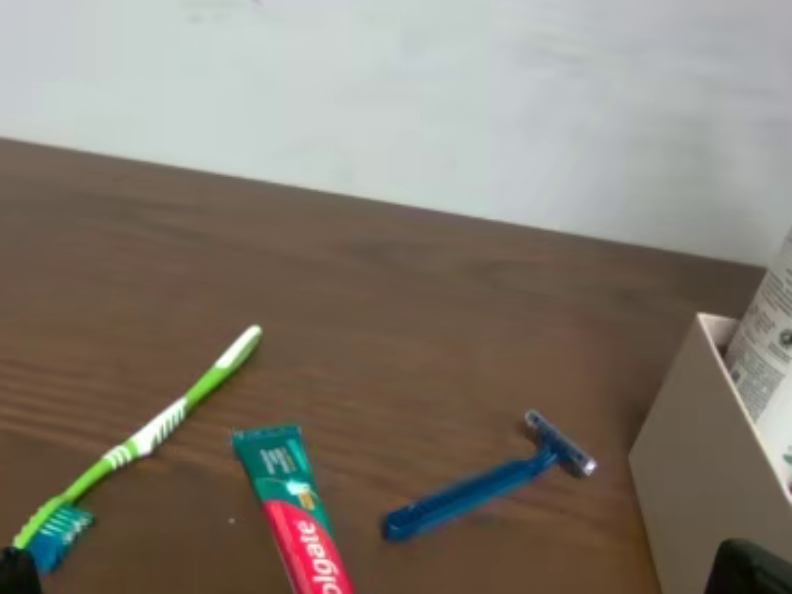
Query: Someone sees this photo directly on a screen. Which half, left or right, should they look at to find the toothbrush located at x=59, y=524?
Result: Left.
Query: After rotating the photo 90 degrees counterclockwise, is the toothbrush located at x=59, y=524 higher or lower than the blue razor located at x=461, y=500?
Result: Lower.
Query: If this photo were rotated 90 degrees clockwise, would the blue razor located at x=461, y=500 end up below or above the toothpaste located at x=270, y=448?
Result: Below.
Query: Suppose the picture were reflected as in a mirror. Where would the toothpaste located at x=270, y=448 sit relative to the gripper, right or left?
Result: Right.
